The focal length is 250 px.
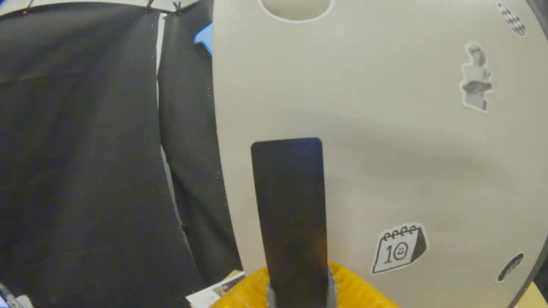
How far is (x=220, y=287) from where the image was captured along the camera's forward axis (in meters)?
0.255

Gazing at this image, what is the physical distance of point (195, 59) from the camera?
756mm

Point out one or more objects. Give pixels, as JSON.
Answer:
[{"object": "long black handle", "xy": [291, 227]}, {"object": "white shoe cabinet door", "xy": [406, 119]}]

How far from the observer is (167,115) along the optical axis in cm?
77.3

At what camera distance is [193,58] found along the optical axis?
757 mm
